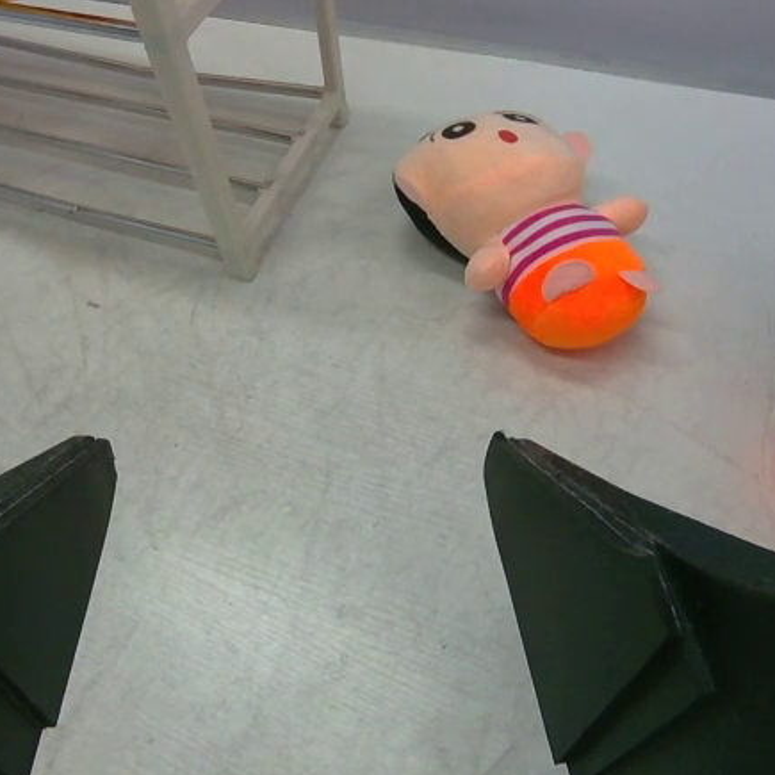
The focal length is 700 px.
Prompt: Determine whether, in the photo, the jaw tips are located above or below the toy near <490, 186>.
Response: below

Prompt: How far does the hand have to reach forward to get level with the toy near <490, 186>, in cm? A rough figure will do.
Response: 26 centimetres

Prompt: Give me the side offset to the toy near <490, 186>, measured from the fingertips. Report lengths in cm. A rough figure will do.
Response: 12 centimetres to the right

